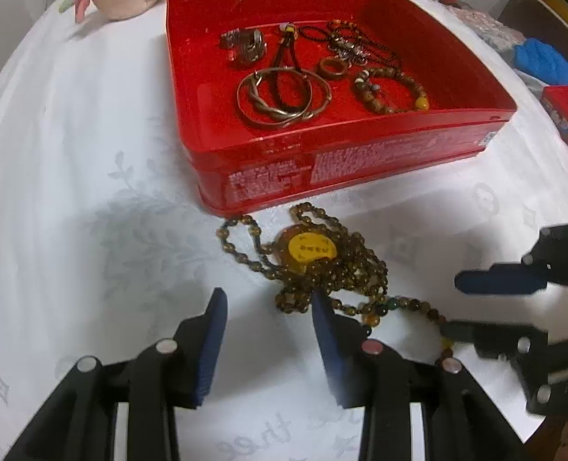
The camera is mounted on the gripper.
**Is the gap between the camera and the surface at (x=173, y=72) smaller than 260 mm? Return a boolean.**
True

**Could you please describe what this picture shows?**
Black gripper fingers are positioned around a pile of dark beaded jewellery on a white patterned cloth, beside an open container holding more jewellery.

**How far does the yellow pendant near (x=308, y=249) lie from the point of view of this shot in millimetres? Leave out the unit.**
155

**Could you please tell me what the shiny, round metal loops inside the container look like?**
Metal bangles or bracelets

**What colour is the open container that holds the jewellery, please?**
The container is red.

